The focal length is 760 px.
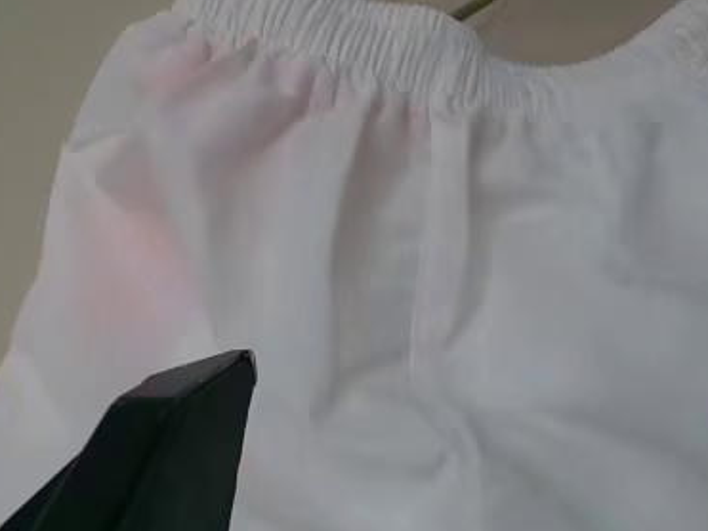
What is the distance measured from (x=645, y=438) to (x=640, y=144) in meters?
0.11

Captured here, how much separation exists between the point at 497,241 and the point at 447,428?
0.07m

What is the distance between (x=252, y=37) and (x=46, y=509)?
0.24m

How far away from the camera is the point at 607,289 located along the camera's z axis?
236mm

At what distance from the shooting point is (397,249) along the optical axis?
260 mm

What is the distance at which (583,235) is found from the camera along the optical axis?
250 millimetres

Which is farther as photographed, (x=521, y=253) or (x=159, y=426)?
(x=521, y=253)

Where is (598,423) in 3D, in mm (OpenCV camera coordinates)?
(71, 46, 210)

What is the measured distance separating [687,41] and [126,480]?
28.3cm

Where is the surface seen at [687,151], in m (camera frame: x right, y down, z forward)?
(0.116, -0.040, 0.256)

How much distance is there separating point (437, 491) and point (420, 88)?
0.15 m

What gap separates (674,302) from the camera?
0.23m

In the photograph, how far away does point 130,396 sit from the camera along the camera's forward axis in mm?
81

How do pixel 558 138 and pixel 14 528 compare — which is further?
pixel 558 138

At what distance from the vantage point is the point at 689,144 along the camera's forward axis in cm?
25.8

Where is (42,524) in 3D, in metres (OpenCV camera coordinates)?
(-0.026, 0.022, 0.064)

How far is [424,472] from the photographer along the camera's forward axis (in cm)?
21.6

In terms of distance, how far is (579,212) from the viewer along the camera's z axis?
256 millimetres

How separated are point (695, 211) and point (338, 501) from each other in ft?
0.49

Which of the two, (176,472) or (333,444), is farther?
(333,444)

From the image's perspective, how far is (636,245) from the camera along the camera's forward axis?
0.24 metres
